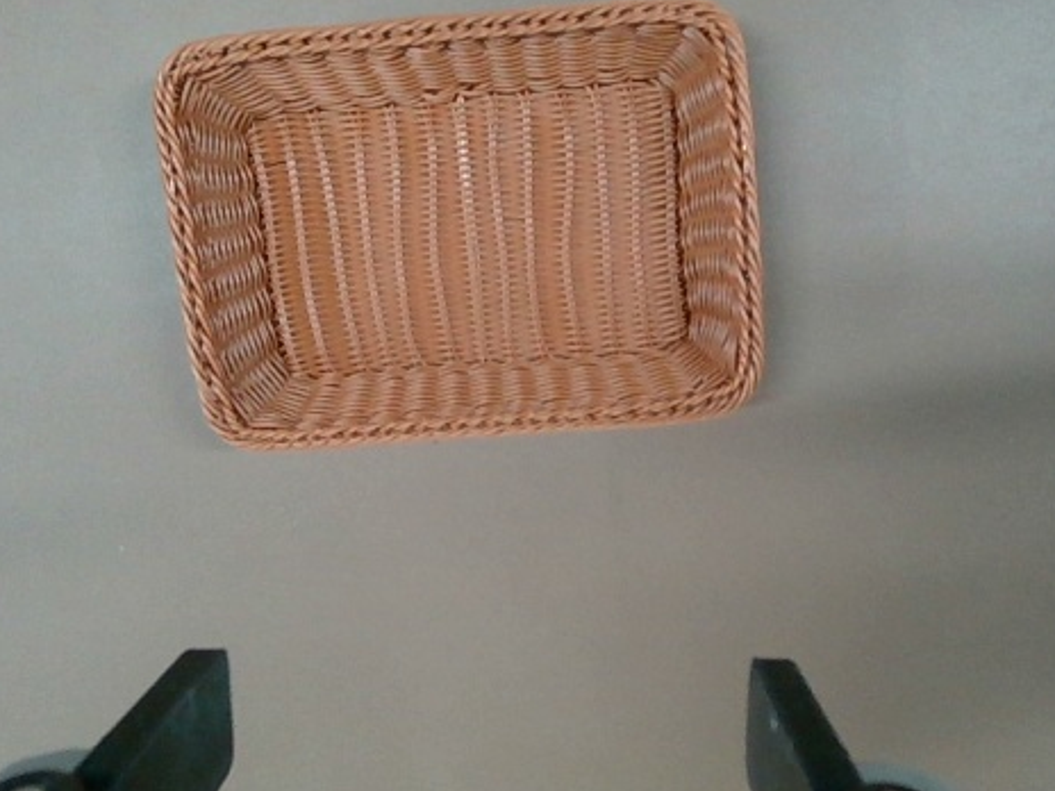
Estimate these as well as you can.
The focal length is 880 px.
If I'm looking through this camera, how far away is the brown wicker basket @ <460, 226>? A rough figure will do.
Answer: It's 0.58 m away.
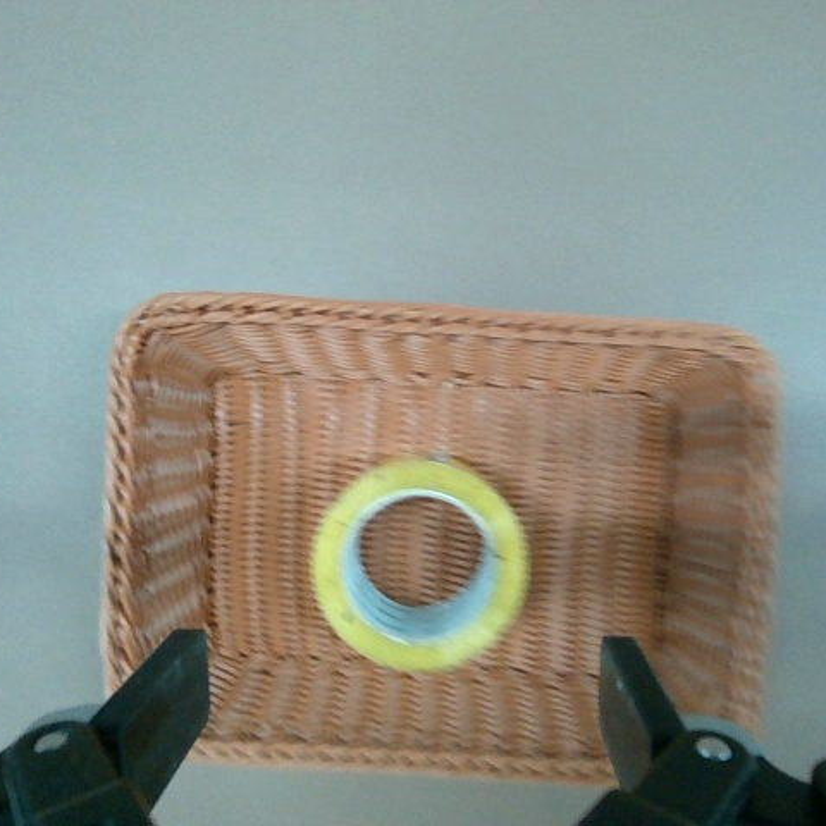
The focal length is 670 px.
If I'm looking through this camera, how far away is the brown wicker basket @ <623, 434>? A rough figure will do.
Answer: It's 0.40 m away.
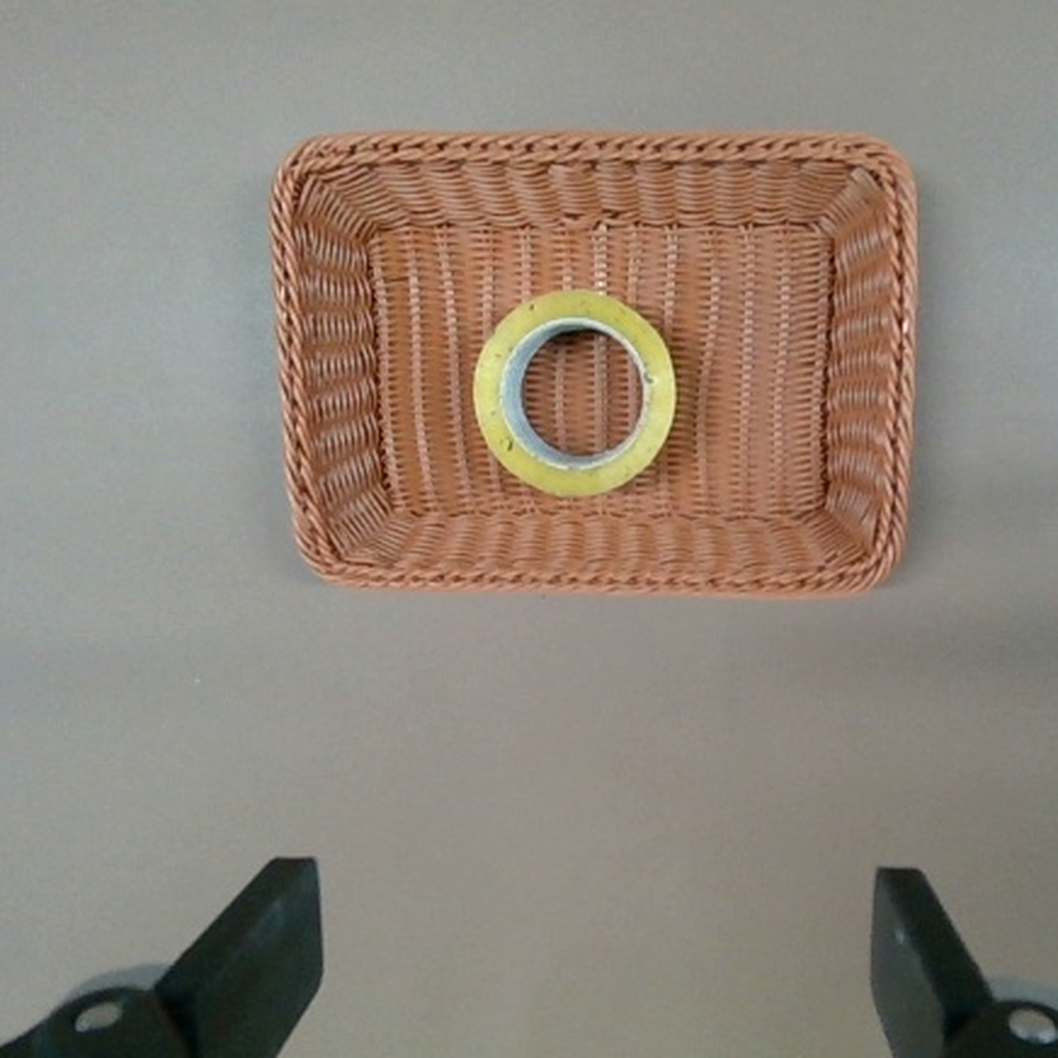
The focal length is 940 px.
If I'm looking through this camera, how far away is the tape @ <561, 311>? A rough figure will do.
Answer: It's 0.51 m away.
